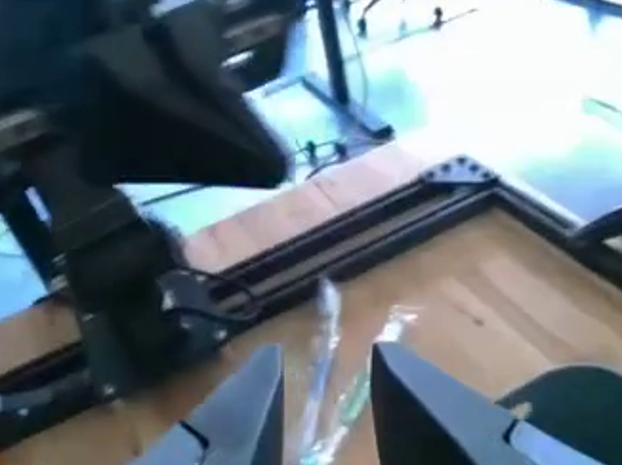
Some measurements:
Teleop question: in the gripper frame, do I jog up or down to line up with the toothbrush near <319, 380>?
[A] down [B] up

A

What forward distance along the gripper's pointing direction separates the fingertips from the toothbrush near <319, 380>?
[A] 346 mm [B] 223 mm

A

